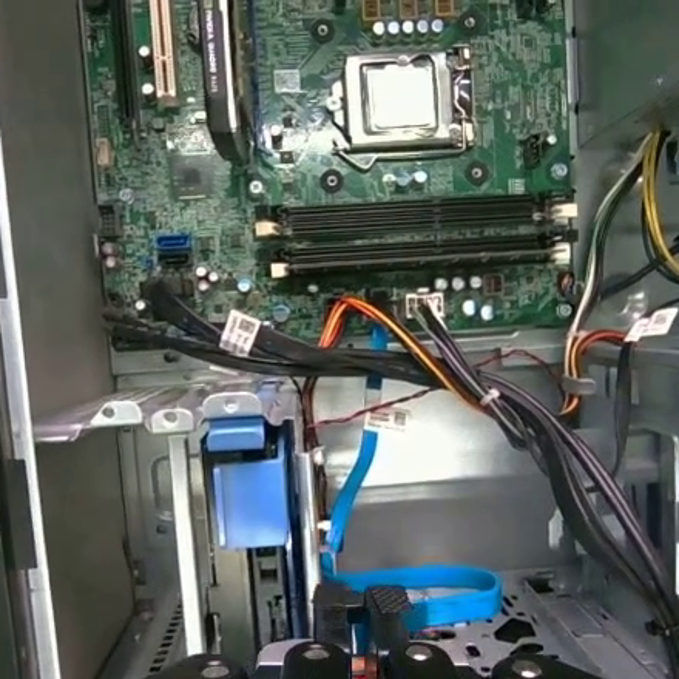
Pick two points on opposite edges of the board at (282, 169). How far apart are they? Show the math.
Actual span ≈ 24.5 cm
Edges: (94, 169), (570, 169)
Span in pixels = 570 − 94 = 476 px
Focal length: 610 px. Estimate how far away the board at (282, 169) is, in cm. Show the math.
Depth = focal length × actual span / span in pixels = 610 × 24.5 / 476 = 31.4 cm
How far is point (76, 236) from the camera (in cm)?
27.6
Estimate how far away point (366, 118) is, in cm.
30.9
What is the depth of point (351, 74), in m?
0.308
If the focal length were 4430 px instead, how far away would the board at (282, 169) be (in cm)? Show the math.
Depth = focal length × actual span / span in pixels = 4430 × 24.5 / 476 = 228.0 cm
